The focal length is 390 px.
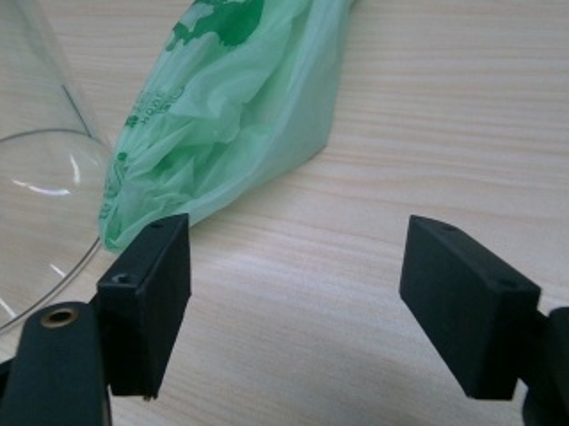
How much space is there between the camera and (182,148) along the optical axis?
16.9cm

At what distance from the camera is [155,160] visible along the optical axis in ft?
0.529

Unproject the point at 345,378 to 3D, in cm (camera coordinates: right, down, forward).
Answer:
(1.9, 5.3, 12.5)

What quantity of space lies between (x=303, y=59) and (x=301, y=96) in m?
0.024

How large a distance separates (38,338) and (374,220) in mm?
129

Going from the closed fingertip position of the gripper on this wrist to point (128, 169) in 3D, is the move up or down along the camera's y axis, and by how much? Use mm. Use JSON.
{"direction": "up", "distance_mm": 25}

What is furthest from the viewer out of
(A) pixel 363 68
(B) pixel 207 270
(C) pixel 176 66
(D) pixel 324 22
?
(A) pixel 363 68

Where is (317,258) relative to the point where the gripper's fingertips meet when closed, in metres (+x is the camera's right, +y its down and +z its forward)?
(0.011, 0.011, 0.041)

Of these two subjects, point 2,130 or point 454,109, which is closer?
point 454,109

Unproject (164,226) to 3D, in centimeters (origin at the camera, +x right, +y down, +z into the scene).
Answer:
(-2.9, 0.3, 9.0)

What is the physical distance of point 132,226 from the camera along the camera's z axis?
0.526 ft

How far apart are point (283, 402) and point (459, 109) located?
16.0cm

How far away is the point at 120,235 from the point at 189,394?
7.2cm

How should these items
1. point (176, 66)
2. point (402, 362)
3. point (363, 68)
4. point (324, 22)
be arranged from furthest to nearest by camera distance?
point (363, 68) → point (324, 22) → point (176, 66) → point (402, 362)

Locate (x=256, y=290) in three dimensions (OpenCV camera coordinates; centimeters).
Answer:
(-1.1, 3.0, 14.8)

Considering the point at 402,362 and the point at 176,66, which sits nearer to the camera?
the point at 402,362

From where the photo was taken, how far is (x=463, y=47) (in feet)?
0.749

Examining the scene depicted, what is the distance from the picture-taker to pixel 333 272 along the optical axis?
14.9cm

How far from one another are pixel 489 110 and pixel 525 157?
33 mm

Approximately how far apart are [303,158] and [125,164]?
0.267 feet

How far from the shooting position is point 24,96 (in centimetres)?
26.2

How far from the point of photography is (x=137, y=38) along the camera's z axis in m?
0.294

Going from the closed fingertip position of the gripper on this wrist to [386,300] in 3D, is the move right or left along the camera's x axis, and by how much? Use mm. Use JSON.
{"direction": "right", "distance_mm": 35}

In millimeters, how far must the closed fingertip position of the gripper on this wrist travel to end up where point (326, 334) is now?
44

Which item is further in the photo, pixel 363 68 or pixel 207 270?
pixel 363 68

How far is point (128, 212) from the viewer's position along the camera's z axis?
0.160 meters

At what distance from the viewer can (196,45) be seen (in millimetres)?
192
